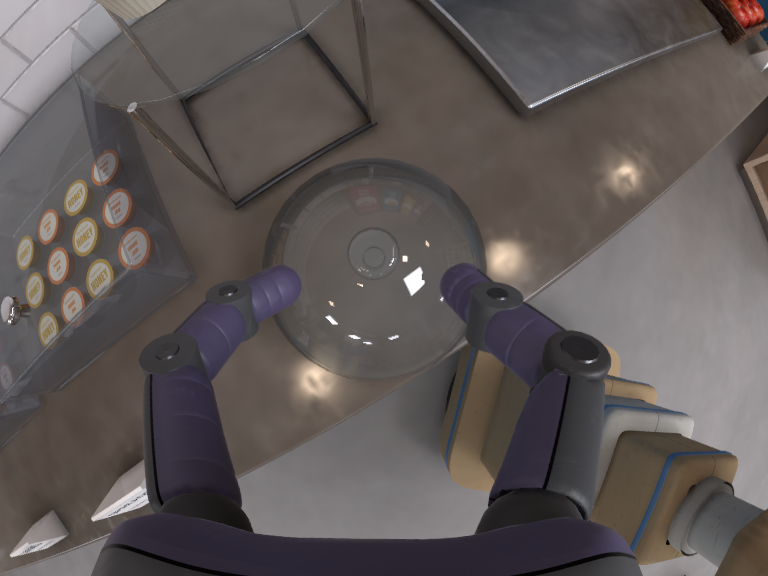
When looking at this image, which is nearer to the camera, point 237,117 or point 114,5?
point 114,5

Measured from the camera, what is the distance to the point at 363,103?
34.2cm

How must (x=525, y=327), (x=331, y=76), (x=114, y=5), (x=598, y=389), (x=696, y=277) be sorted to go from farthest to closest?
(x=696, y=277)
(x=331, y=76)
(x=114, y=5)
(x=525, y=327)
(x=598, y=389)

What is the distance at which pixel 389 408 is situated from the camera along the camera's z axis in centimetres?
114.2

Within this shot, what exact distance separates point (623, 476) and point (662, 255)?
3.769 feet

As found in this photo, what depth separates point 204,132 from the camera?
1.105 feet

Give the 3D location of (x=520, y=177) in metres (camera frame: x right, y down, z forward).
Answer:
(0.138, -0.112, 0.340)

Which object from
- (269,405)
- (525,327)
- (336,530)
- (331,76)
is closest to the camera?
(525,327)

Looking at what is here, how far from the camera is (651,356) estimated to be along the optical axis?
117.0 centimetres

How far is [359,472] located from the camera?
1.126 meters

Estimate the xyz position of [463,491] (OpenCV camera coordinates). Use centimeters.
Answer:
(28.0, 71.6, 112.8)

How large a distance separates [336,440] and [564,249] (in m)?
1.021

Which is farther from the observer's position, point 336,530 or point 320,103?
point 336,530

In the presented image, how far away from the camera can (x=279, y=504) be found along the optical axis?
111.2cm

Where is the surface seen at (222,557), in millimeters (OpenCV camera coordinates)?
(-20, 34, 34)

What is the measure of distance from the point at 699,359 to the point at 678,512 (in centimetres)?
129.7

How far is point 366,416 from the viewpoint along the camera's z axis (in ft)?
3.736

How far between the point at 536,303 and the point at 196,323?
1.220 metres

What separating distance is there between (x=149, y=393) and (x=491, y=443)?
970 mm

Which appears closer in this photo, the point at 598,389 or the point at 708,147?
the point at 598,389

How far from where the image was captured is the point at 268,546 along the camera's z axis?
0.127 ft

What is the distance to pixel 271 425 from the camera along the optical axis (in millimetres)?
321

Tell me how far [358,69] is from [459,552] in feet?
1.344
